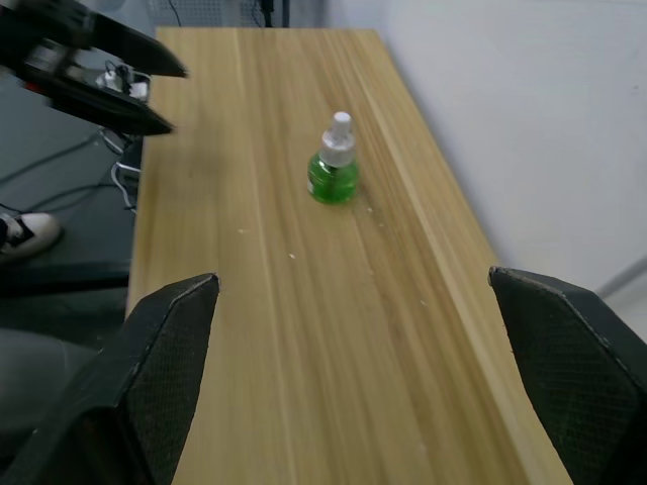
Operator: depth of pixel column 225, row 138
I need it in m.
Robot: Its depth is about 0.352 meters.
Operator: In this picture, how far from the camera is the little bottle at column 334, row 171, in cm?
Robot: Roughly 31.4 centimeters from the viewpoint.
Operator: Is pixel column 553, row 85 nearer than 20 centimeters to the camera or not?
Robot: no
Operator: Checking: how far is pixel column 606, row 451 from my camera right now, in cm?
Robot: Somewhere near 6.3 centimeters.
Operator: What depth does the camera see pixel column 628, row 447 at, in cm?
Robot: Its depth is about 5.9 centimeters.
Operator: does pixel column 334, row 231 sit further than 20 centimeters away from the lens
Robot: yes
